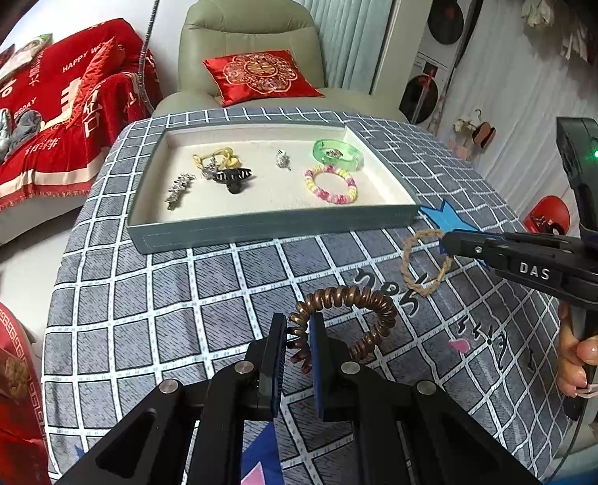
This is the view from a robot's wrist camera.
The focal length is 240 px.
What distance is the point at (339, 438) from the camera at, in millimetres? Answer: Maybe 117 mm.
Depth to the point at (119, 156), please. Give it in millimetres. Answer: About 283 mm.
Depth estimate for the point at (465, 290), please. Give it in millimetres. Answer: Roughly 217 mm from the viewpoint.
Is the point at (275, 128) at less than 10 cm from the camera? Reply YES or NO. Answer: NO
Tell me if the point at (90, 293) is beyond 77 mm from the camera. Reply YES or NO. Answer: YES
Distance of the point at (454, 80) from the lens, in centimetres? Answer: Estimated at 166.1 cm.
